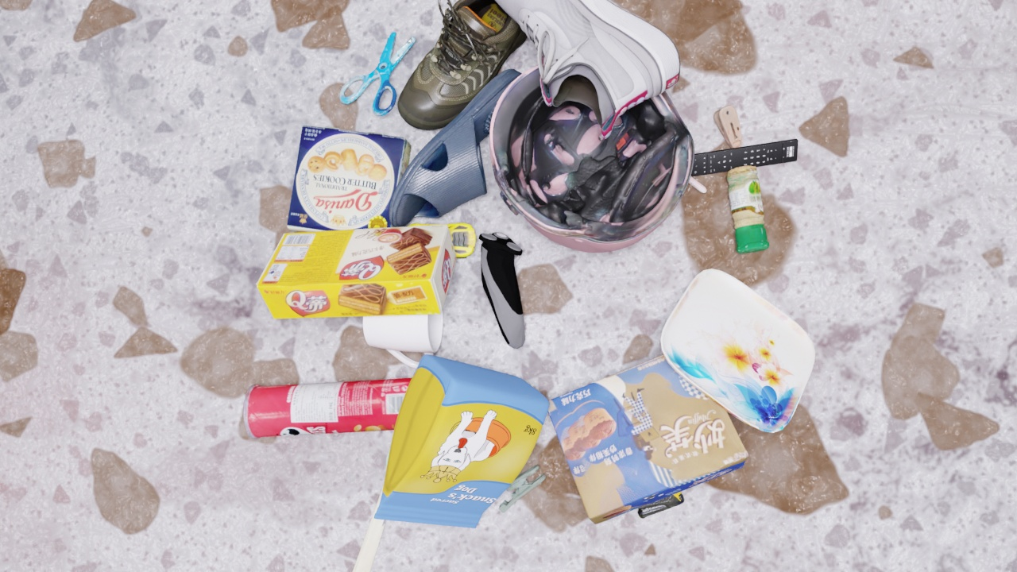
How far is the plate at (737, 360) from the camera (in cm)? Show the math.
Opposite edges: (676, 304), (802, 395)
Real size parallel to the image plane ~ 19.5 cm
Size in pixels = sqrt((802 - 676)**2 + (395 - 304)**2) = 155 px
Focal length ~ 730 px
Distance = focal length * real size / size in pixels = 730 * 19.5 / 155 = 91.8 cm
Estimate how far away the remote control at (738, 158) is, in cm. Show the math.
Opposite edges: (693, 165), (797, 149)
Real size parallel to the image plane ~ 14.0 cm
Size in pixels = sqrt((797 - 693)**2 + (165 - 149)**2) = 105 px
Distance = focal length * real size / size in pixels = 730 * 14.0 / 105 = 97.3 cm
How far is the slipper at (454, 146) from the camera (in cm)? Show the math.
Opposite edges: (520, 74), (388, 212)
Real size parallel to the image plane ~ 25.0 cm
Size in pixels = sqrt((520 - 388)**2 + (212 - 74)**2) = 191 px
Distance = focal length * real size / size in pixels = 730 * 25.0 / 191 = 95.5 cm
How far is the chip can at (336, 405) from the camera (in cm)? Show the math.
Opposite edges: (243, 412), (401, 404)
Real size parallel to the image plane ~ 21.0 cm
Size in pixels = sqrt((401 - 243)**2 + (412 - 404)**2) = 158 px
Distance = focal length * real size / size in pixels = 730 * 21.0 / 158 = 97.0 cm
